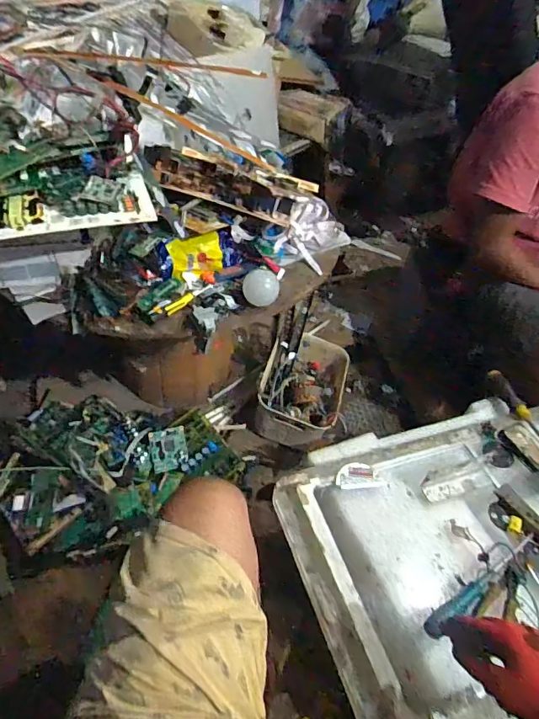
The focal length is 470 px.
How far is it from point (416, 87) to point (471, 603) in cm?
190.9

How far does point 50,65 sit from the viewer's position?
747mm

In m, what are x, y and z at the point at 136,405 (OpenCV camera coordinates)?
(-0.350, 0.121, 1.238)

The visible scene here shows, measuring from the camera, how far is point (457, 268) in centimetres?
130.8

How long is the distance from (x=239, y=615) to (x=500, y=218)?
99.7cm

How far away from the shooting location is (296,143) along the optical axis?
66.01 inches

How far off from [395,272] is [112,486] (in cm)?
110.2

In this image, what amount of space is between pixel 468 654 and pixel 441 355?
3.189ft

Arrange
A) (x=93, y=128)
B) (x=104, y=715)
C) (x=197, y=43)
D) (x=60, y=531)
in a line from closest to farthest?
(x=104, y=715)
(x=93, y=128)
(x=60, y=531)
(x=197, y=43)

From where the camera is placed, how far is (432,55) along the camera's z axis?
1.817 metres

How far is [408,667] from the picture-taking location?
2.043 feet

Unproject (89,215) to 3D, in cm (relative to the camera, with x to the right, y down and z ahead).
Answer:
(-25.5, -20.5, 66.6)

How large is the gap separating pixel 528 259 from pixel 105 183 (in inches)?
37.50

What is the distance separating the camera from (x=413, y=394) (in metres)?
1.516

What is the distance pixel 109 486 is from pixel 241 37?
4.296ft

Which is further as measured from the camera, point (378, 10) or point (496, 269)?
point (378, 10)

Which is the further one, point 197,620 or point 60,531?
point 60,531

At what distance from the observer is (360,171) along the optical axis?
6.867 ft

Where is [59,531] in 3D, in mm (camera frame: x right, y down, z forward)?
(-428, 351, 957)

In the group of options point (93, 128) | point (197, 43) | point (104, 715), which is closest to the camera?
point (104, 715)

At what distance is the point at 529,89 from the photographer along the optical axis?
941mm

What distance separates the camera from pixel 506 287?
1131mm

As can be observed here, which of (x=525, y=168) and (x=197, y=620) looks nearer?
(x=197, y=620)
